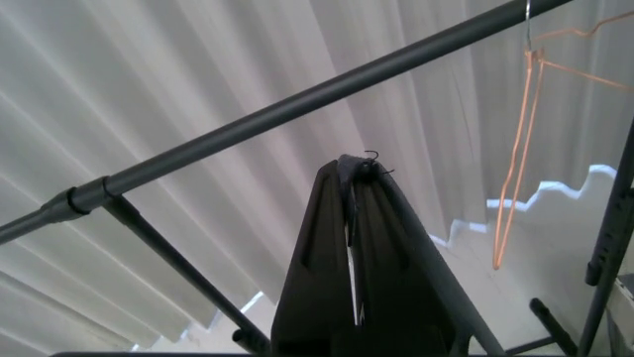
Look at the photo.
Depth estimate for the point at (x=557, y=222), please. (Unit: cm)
Somewhere near 128.1 cm.
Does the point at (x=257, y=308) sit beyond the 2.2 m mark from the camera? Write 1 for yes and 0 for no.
0
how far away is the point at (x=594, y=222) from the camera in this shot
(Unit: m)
Approximately 1.228 m.
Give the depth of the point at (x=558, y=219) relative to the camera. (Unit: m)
The point at (x=558, y=219) sits about 1.289 m away.
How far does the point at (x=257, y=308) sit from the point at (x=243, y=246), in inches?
14.9 in or so.
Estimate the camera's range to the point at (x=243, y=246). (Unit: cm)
Estimated at 131.3 cm.
